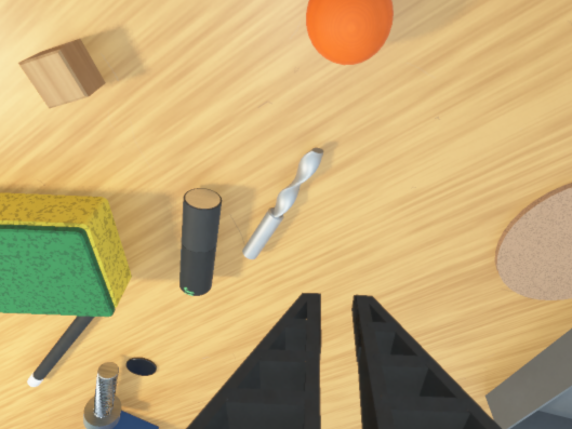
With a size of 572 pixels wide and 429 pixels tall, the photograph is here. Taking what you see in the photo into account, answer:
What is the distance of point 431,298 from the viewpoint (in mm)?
278

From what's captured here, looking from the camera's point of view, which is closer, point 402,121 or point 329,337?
point 402,121

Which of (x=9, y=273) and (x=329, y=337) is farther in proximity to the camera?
(x=329, y=337)

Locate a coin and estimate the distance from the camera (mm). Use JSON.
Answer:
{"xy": [141, 366], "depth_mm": 340}

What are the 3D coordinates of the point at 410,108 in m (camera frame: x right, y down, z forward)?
(0.062, -0.053, 0.199)

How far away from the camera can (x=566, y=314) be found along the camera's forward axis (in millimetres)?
282

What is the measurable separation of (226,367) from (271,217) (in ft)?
0.570

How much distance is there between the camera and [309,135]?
21.1cm

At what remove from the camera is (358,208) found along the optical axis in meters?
0.236

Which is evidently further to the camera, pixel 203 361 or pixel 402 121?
pixel 203 361

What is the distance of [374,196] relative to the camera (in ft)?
0.757

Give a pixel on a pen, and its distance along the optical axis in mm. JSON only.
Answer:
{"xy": [60, 349], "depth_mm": 316}

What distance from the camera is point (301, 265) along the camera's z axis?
0.265 meters

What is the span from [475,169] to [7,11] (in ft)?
0.779

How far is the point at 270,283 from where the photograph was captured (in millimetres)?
277

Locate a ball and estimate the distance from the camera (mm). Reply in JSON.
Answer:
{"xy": [349, 15], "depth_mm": 146}

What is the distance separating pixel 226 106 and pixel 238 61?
23 millimetres

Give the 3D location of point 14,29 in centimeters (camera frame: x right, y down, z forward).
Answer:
(-12.2, -8.3, 18.9)

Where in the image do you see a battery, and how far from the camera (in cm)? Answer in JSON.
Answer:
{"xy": [199, 240], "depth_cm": 23.0}

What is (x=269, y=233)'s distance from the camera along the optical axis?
0.239m

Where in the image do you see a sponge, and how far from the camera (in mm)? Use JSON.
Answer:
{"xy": [38, 255], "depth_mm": 222}

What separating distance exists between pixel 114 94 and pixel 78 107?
0.070 ft

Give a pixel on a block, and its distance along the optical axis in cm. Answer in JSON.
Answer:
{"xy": [63, 74], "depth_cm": 17.8}
